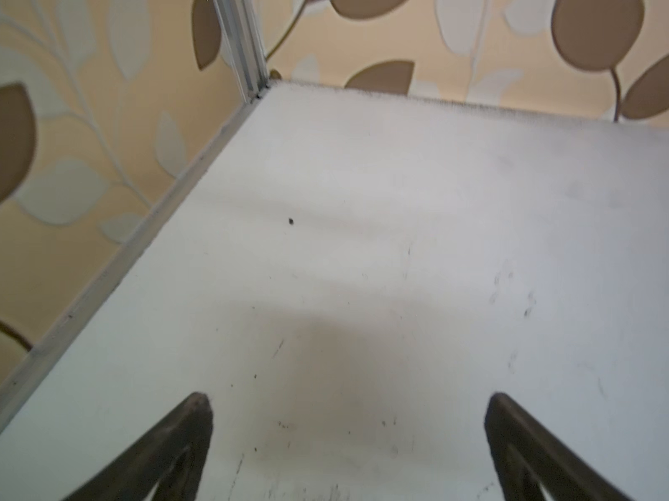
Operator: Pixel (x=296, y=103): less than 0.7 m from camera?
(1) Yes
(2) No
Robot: (1)
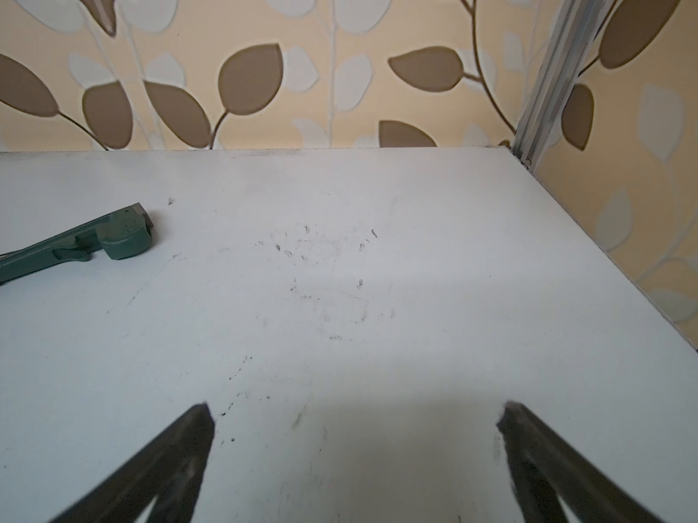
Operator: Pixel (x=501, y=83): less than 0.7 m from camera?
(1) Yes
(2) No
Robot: (1)
